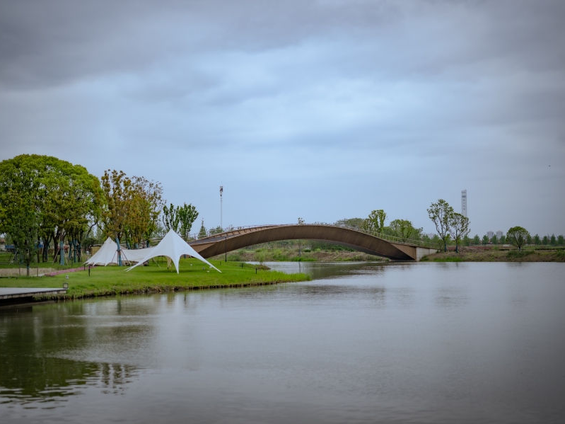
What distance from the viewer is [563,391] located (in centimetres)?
1232

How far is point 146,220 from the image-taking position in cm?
5923

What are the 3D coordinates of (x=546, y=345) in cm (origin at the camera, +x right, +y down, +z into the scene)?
(820, 416, 1726)

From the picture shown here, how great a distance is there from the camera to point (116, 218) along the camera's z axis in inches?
2126

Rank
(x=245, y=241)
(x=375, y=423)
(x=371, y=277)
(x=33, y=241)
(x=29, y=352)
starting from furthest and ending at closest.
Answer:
(x=245, y=241) > (x=371, y=277) > (x=33, y=241) > (x=29, y=352) > (x=375, y=423)

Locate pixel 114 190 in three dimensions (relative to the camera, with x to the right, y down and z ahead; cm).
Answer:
(-1651, -208, 5454)

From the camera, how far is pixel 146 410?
1093 cm

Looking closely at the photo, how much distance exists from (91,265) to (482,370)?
154 ft

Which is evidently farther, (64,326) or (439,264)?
(439,264)

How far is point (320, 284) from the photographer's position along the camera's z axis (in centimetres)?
4210

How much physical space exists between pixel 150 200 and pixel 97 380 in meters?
53.0

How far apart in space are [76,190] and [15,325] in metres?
41.2

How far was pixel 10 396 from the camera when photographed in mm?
11801

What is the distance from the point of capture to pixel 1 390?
12316 millimetres

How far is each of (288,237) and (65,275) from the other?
143ft

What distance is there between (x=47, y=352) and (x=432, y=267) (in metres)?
60.9

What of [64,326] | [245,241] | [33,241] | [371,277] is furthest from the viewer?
[245,241]

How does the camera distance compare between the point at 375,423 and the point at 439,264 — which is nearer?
the point at 375,423

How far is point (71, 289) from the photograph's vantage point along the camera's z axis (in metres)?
31.0

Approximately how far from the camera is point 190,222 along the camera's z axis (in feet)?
218

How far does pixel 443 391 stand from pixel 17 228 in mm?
30627

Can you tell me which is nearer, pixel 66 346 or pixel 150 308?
pixel 66 346

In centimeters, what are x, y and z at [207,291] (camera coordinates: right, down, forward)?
(-484, 516, 3573)
